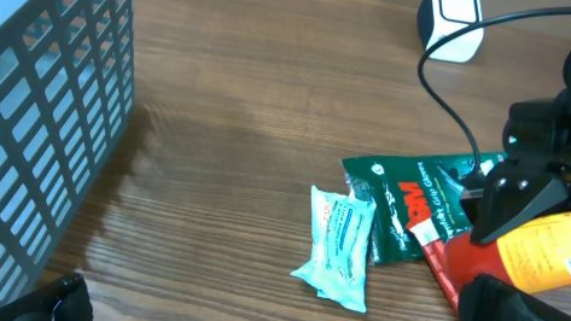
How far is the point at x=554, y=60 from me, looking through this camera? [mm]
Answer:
Roughly 743 mm.
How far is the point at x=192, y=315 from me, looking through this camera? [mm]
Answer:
Roughly 373 mm.
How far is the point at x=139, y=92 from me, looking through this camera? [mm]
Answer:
Roughly 516 mm.
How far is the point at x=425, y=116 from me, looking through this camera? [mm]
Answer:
Roughly 590 mm.
